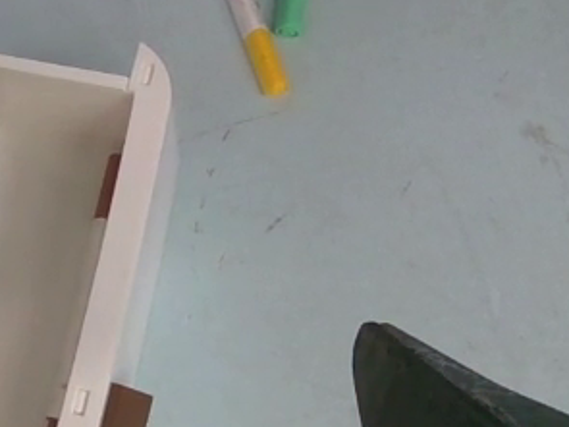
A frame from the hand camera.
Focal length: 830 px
- Depth estimate for pixel column 97, row 82, please. [mm] Leave out the unit.
= 307
- Along the viewing direction, how far away is pixel column 406, row 188? [mm] Leave out the unit.
= 386
- Tell me the distance from the viewpoint to pixel column 267, row 138. [mm] Leave out the unit.
= 388
- From where this photo was taken, how far away is pixel column 550, row 244? [mm] Leave out the unit.
= 385
